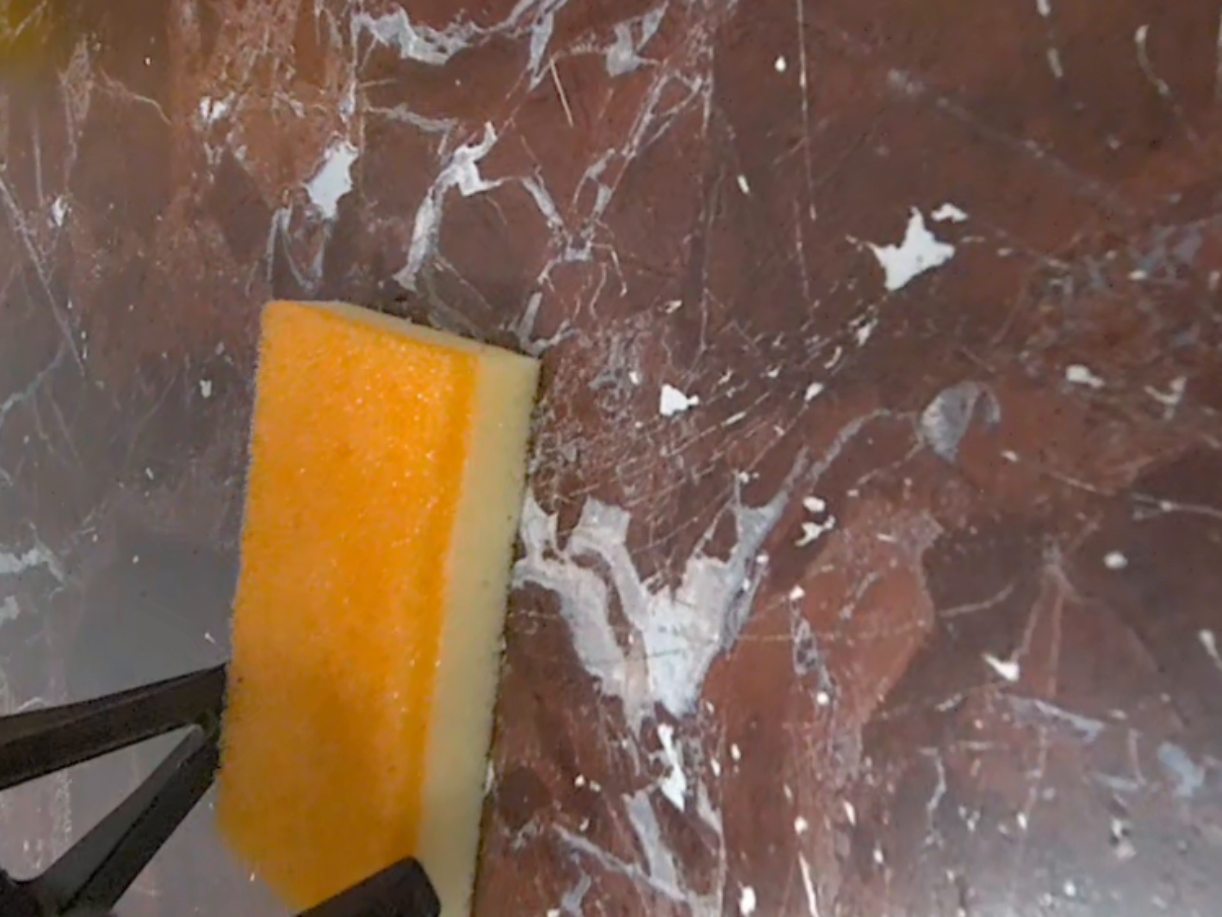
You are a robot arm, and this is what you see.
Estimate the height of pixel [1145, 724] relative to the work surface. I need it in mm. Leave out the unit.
0
